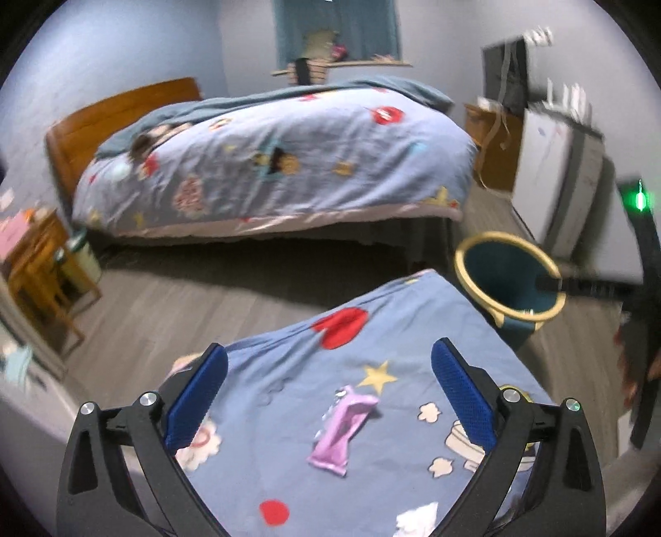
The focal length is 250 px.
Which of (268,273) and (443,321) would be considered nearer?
(443,321)

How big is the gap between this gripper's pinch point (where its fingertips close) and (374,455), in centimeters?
22.8

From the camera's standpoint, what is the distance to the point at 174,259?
3.305 feet

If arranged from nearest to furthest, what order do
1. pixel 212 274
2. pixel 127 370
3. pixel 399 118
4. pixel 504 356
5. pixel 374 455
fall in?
pixel 374 455 → pixel 504 356 → pixel 399 118 → pixel 127 370 → pixel 212 274

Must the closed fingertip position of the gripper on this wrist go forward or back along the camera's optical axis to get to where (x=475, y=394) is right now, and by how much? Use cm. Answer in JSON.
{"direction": "back", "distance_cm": 6.0}

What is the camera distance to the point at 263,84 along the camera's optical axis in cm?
248.7

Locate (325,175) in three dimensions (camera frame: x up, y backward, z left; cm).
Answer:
(23.5, -58.4, 1.2)

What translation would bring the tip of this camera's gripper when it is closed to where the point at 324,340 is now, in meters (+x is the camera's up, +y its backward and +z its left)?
(-0.067, -0.245, 0.008)

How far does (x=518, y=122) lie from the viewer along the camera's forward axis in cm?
93.6

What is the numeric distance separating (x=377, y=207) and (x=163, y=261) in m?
1.010

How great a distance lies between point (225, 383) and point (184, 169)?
0.713 metres

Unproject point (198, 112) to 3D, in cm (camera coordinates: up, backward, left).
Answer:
(75.3, -90.3, 62.4)

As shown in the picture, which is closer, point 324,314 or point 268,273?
point 324,314

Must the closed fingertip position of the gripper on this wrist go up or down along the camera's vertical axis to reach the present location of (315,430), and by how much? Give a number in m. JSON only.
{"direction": "down", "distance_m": 0.166}

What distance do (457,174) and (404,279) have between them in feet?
0.771

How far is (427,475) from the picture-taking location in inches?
8.45

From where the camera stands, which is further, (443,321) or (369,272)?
(369,272)

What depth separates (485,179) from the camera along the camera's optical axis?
1253 millimetres

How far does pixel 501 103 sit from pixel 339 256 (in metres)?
1.285

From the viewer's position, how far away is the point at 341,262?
34.71 inches

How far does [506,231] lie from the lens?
955 mm

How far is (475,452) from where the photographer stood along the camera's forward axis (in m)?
0.221

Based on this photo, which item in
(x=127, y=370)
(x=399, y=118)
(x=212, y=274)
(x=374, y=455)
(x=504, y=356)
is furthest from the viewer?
(x=212, y=274)

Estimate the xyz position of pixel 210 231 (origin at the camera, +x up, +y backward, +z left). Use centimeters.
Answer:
(13.5, -76.4, 39.7)

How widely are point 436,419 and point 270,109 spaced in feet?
2.818

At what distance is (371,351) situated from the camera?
1.184 feet

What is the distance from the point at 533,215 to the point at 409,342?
37.48 inches
